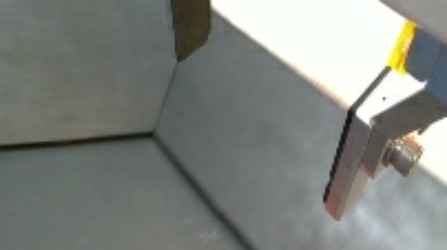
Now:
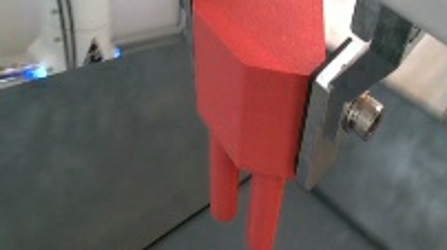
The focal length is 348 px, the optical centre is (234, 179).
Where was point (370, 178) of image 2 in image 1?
[260, 169]
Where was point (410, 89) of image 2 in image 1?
[328, 88]
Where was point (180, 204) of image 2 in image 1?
out of view
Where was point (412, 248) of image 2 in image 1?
out of view
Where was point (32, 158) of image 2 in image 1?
out of view
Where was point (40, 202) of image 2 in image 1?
out of view
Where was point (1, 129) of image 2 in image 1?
out of view
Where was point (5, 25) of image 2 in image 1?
out of view
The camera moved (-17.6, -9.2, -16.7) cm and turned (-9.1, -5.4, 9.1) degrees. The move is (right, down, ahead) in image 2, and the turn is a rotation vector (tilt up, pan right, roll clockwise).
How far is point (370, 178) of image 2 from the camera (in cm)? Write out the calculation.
Match in image 1: (260, 169)
Lens distortion: small
With the camera's turn undone = (260, 169) rotated by (9.1, 5.4, -9.1) degrees = (288, 106)
Parallax in x = 288 - 370 = -82 px
Pixels from centre = 288 - 234 = 54 px
Depth = (focal length · move right - pixels from centre · move ahead) / parallax = (348 · (-17.6) - 54 · (-16.7)) / (-82) = (-6124.8 - (-901.8)) / (-82) = -5223 / (-82) = 63.7 cm
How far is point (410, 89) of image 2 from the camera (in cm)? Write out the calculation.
Match in image 1: (328, 88)
Lens distortion: small, but non-square pixels can throw off triangulation
Depth ≈ 69.8 cm
